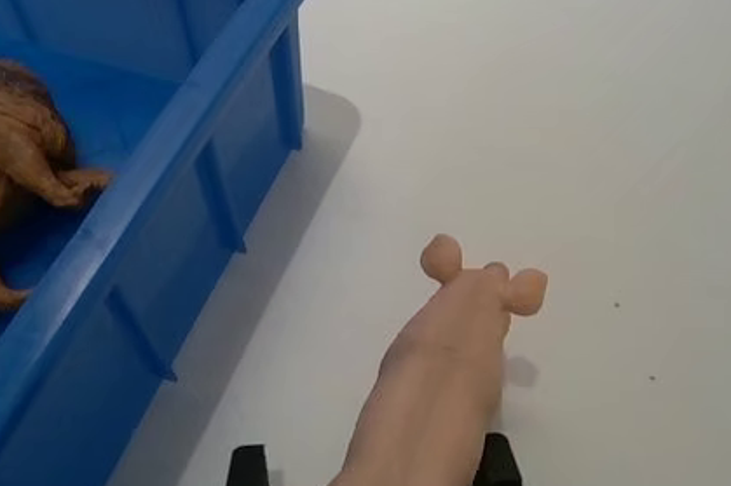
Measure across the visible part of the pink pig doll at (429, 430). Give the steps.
True size ≈ 2.6 cm
Opposite edges: (361, 409), (481, 446)
Apparent size = √((481 - 361)² + (446 - 409)²) = 126 px
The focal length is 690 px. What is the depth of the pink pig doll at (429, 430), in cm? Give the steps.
Depth = focal length · true size / apparent size = 690 · 2.6 / 126 = 14.2 cm
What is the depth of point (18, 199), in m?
0.21
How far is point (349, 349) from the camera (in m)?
0.21
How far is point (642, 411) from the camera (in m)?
0.20
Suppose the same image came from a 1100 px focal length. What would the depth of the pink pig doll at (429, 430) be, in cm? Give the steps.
Depth = focal length · true size / apparent size = 1100 · 2.6 / 126 = 22.7 cm
